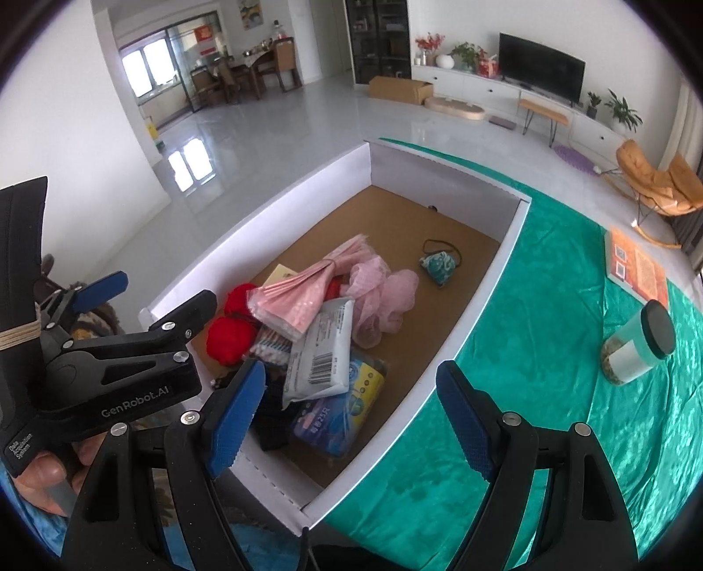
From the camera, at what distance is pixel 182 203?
66.63 inches

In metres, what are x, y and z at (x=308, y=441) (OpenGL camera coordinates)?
(-0.037, -0.141, -0.225)

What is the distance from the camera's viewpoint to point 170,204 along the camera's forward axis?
1.708 meters

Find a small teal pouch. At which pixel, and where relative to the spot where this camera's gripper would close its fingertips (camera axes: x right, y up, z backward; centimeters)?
(439,264), offset (11.8, 7.1, -20.8)

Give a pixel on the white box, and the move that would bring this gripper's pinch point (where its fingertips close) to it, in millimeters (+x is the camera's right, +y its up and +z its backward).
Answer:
(492,281), offset (145, 46, -117)

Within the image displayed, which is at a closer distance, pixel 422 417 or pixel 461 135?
pixel 422 417

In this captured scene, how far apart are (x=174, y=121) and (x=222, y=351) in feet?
17.200

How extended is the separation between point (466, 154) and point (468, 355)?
182.7cm

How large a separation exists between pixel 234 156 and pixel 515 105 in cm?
270.2

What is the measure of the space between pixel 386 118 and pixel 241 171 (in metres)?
1.353

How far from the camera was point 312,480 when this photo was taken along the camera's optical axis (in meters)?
0.237

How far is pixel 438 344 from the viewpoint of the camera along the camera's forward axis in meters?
0.313

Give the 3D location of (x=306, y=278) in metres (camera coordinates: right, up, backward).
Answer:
(-0.047, 0.014, -0.310)

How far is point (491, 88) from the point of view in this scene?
1831 mm

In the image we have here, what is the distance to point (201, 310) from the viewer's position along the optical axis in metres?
0.137

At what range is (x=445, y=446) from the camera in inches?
9.88

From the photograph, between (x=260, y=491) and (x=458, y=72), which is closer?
(x=260, y=491)

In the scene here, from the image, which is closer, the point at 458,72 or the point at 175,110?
the point at 458,72

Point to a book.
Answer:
(637,268)

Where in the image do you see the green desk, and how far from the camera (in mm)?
[521, 366], 289 mm

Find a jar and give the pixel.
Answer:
(637,352)

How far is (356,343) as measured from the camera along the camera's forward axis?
302 millimetres
